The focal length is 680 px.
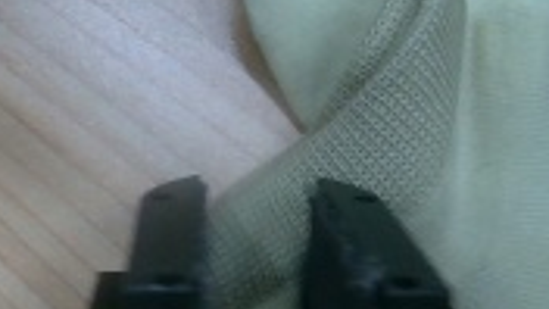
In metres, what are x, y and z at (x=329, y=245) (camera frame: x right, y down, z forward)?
(0.007, 0.011, 0.086)

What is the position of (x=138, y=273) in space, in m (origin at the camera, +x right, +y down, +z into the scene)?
(-0.015, 0.013, 0.073)

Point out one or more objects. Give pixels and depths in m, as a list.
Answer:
- pale green knitted sock (478,70): 0.114 m

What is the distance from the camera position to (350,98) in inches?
4.00

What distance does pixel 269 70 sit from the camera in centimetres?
11.8

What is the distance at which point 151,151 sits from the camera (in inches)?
4.62

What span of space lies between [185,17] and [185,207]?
0.167 ft

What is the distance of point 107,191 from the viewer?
0.113 meters

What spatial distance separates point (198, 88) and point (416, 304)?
0.064 m

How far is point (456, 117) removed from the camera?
0.351 feet

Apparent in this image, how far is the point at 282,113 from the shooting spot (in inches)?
4.59

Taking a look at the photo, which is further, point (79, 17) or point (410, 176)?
point (79, 17)

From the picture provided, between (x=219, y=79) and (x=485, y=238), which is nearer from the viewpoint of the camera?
(x=485, y=238)

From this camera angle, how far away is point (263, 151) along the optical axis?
11.3cm

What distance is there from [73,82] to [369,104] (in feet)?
0.176

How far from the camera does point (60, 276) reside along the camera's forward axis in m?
0.107

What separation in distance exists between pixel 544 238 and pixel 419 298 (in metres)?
0.040
